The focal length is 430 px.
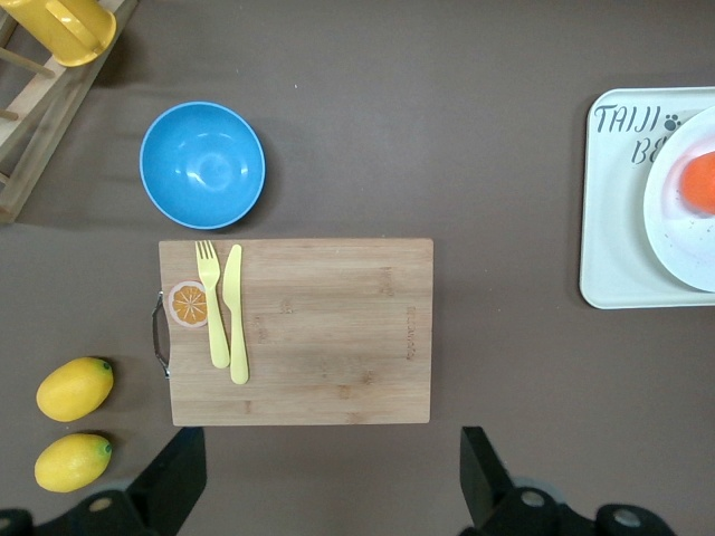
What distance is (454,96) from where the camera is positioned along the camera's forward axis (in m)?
0.510

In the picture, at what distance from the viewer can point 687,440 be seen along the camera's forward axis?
1.897ft

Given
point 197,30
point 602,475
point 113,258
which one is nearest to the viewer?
point 197,30

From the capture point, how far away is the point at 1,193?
0.501 meters

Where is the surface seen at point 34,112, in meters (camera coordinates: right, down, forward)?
(-0.348, -0.171, 0.457)

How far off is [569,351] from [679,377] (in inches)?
6.12

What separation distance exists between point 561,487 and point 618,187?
40.4cm

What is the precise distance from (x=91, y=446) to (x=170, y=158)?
14.39 inches

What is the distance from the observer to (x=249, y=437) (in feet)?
1.861

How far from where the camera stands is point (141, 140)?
51.1 cm

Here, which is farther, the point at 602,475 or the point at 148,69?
the point at 602,475

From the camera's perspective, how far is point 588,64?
507 mm

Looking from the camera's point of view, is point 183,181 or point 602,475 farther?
point 602,475

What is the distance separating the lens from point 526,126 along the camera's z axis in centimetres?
51.6

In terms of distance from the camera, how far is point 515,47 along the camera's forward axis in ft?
1.649

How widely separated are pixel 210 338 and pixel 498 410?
15.00 inches

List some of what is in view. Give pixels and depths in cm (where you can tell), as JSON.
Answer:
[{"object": "orange", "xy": [702, 182]}, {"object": "cutting board", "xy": [324, 324], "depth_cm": 53.3}, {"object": "plate", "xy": [676, 222], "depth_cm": 53.4}]

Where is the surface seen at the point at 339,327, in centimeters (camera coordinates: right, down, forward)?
(-2.7, 6.8, 53.4)
